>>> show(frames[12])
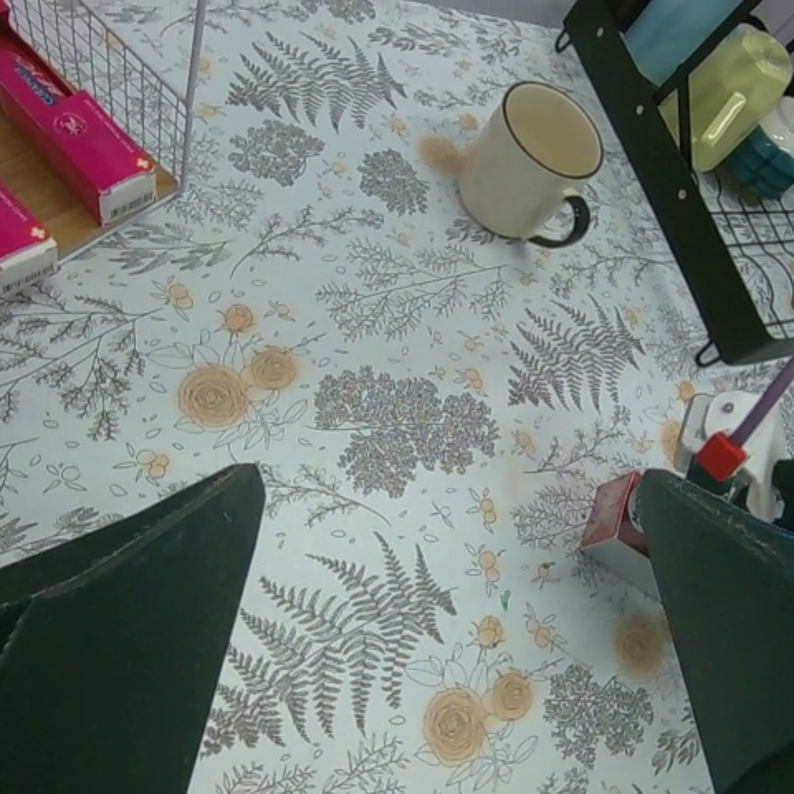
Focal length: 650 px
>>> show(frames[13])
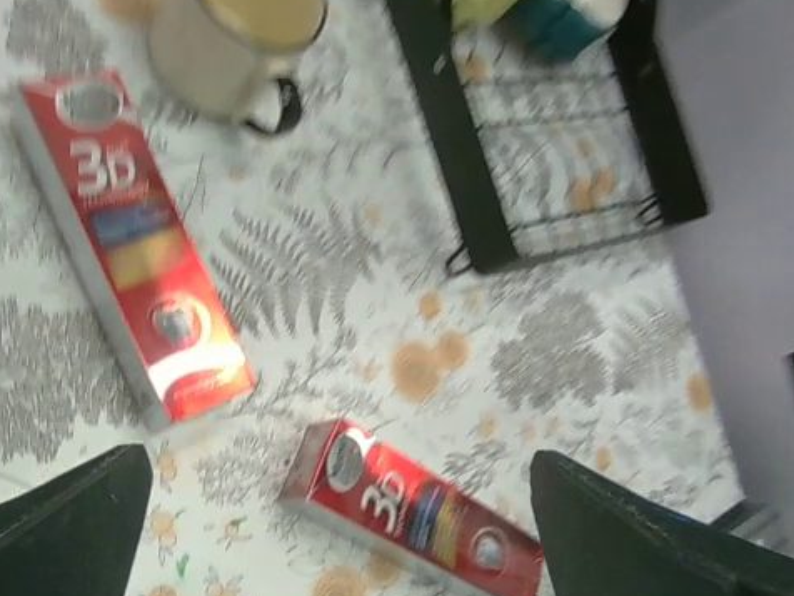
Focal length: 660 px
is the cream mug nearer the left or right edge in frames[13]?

left

